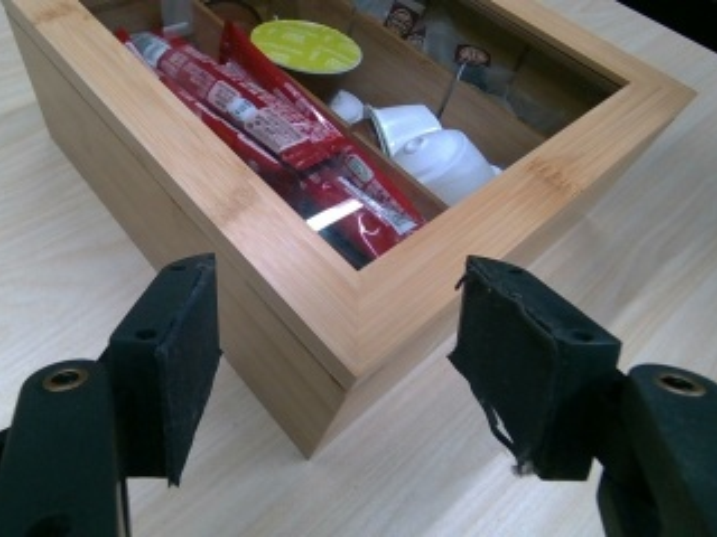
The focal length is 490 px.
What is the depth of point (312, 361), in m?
0.143
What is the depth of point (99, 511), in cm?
4.8
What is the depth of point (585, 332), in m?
0.067
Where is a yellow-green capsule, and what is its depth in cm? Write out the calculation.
Location: (308, 43)
Edge pixels: (249, 36), (361, 58)
Apparent span = √((361 - 249)² + (58 - 36)²) = 114 px
Real span ≈ 5.4 cm
Distance = focal length × real span / apparent span = 490 × 5.4 / 114 = 23.2 cm
